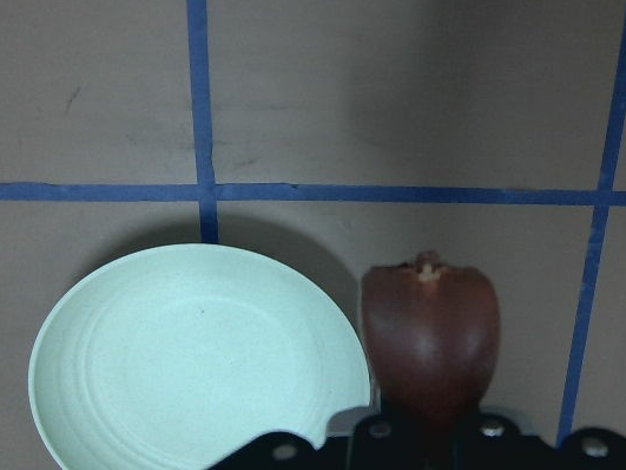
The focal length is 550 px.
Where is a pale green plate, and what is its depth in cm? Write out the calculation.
Pixel: (186, 351)
Endpoints: (28, 387), (350, 325)
Size in the image = sqrt((350 - 28)**2 + (387 - 325)**2) = 328 px
Real size ~ 18.9 cm
Distance = focal length * real size / size in the image = 550 * 18.9 / 328 = 31.7 cm
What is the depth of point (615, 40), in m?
0.31
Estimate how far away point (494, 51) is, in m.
0.31
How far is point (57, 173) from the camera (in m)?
0.31
